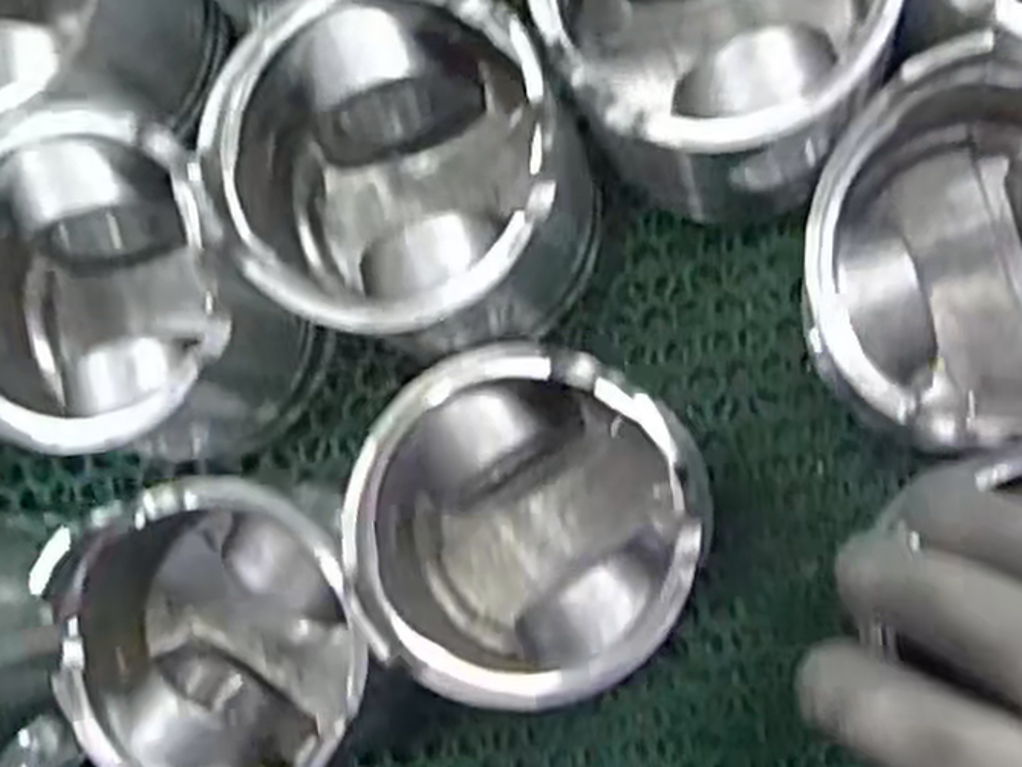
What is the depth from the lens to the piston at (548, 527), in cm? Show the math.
Opposite edges: (339, 527), (712, 527)
Actual span across the view ≈ 10.9 cm
Span in the image = 712 - 339 = 373 px
Focal length ≈ 1120 px
Distance = focal length × actual span / span in the image = 1120 × 10.9 / 373 = 32.7 cm
